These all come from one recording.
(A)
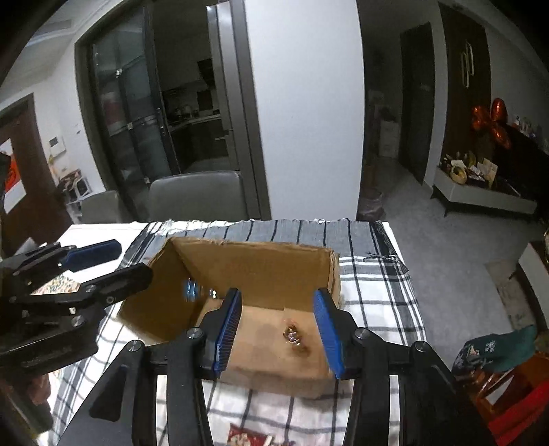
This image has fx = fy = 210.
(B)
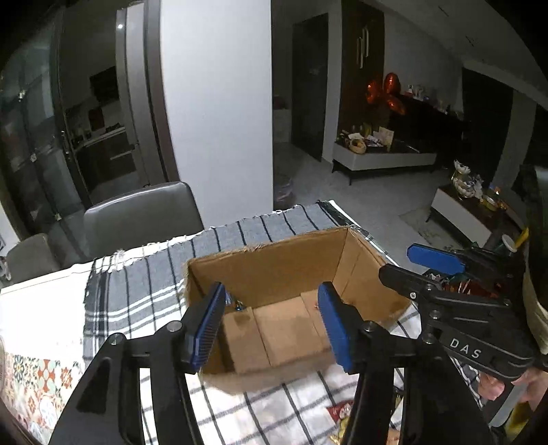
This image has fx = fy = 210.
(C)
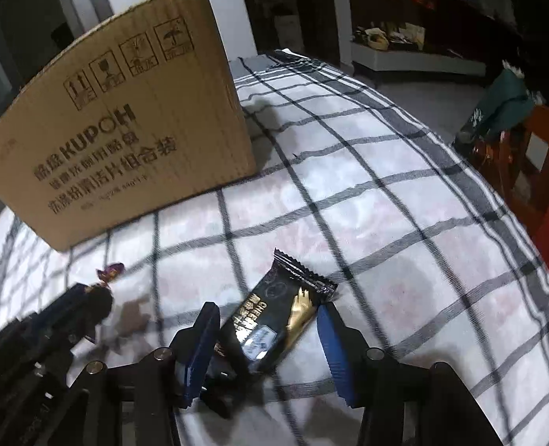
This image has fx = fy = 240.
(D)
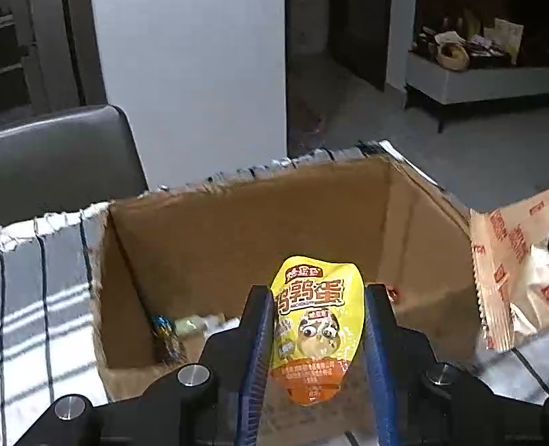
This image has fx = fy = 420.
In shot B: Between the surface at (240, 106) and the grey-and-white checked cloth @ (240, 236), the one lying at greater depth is the surface at (240, 106).
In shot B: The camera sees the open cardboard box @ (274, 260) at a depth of 28 cm.
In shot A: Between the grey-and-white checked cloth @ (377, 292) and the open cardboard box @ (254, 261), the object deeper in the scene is the grey-and-white checked cloth.
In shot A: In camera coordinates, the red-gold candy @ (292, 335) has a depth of 28 cm.
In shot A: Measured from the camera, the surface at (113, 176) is 152 cm away.
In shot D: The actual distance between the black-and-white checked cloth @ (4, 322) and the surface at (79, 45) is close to 97 cm.
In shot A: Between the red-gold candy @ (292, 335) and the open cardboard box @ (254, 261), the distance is 12 cm.
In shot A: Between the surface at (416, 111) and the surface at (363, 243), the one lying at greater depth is the surface at (416, 111).
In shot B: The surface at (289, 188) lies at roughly 173 cm from the camera.
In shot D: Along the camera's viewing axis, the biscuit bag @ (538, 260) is 12 cm out.
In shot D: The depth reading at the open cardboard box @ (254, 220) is 32 cm.
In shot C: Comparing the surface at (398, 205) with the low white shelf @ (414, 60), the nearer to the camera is the surface at (398, 205).
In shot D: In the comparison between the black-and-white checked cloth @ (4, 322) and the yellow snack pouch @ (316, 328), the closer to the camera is the yellow snack pouch.
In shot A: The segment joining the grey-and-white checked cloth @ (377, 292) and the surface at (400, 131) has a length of 322 cm.
